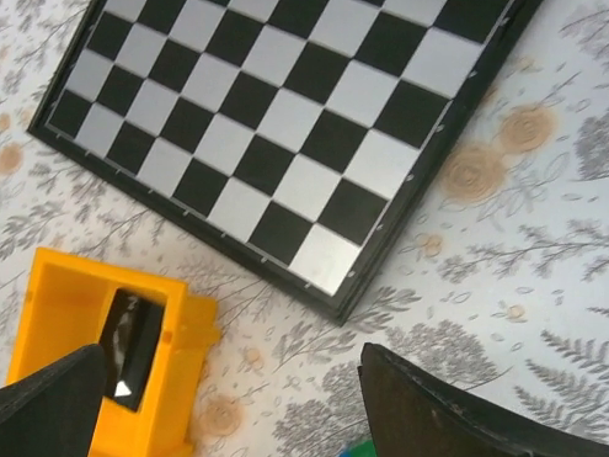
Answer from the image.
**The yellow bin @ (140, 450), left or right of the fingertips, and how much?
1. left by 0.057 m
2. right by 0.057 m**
1

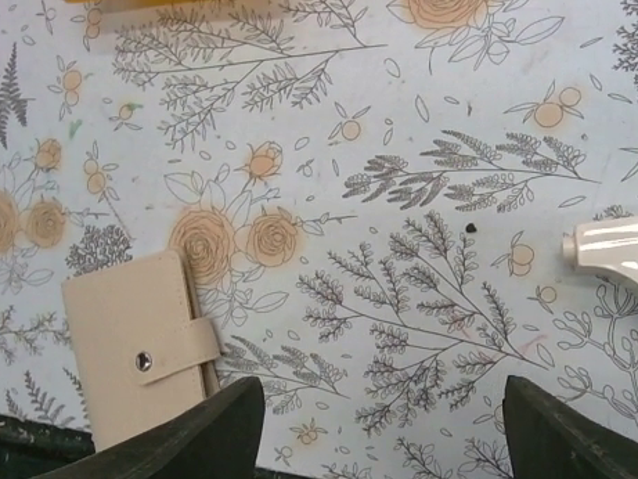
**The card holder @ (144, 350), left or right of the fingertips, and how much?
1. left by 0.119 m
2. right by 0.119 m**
1

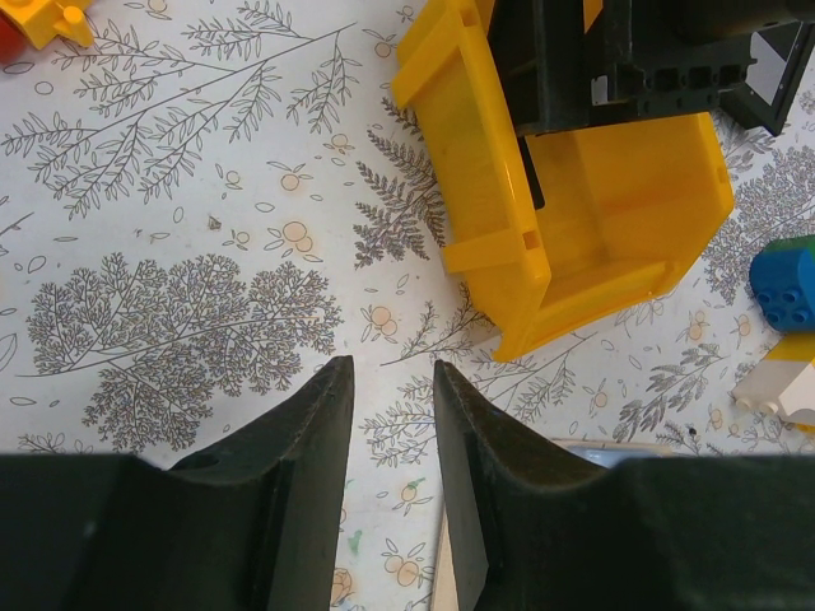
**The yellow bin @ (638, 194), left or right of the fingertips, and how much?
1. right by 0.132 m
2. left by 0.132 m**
1

